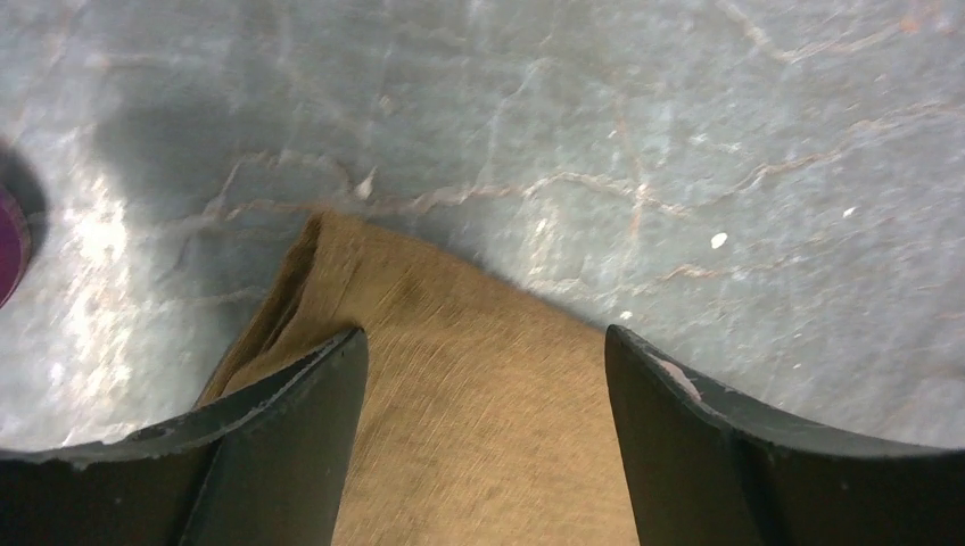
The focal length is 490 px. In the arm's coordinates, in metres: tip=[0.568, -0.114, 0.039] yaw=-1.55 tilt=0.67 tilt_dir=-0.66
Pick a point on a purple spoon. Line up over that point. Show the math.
Purple spoon: pixel (15, 238)
Spot straight below the gripper: (460, 313)
Gap right in the image: about -0.102 m
Gap up in the image: about 0.043 m
Image right, in the arm's axes = (cos(yaw), sin(yaw)) = (cos(-1.55), sin(-1.55)) = (0.021, -1.000)
Image up, in the arm's axes = (-sin(yaw), cos(yaw)) = (1.000, 0.021)
Move = gap right * image right + gap up * image up = -0.102 * (0.021, -1.000) + 0.043 * (1.000, 0.021) = (0.041, 0.103) m
Goal = tip + move = (0.568, -0.114) + (0.041, 0.103) = (0.609, -0.011) m
Distance to move = sqrt(0.041^2 + 0.103^2) = 0.111 m
Already lined up (within 0.02 m)? 0.111 >= 0.02, so no
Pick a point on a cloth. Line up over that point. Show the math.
Cloth: pixel (487, 465)
Spot straight below the gripper: (460, 313)
Gap right in the image: about 0.010 m
Gap up in the image: about -0.073 m
Image right, in the arm's axes = (cos(yaw), sin(yaw)) = (cos(-1.55), sin(-1.55)) = (0.021, -1.000)
Image up, in the arm's axes = (-sin(yaw), cos(yaw)) = (1.000, 0.021)
Move = gap right * image right + gap up * image up = 0.010 * (0.021, -1.000) + (-0.073) * (1.000, 0.021) = (-0.073, -0.012) m
Goal = tip + move = (0.568, -0.114) + (-0.073, -0.012) = (0.495, -0.126) m
Distance to move = sqrt((-0.073)^2 + (-0.012)^2) = 0.074 m
Already lined up (within 0.02 m)? 0.074 >= 0.02, so no
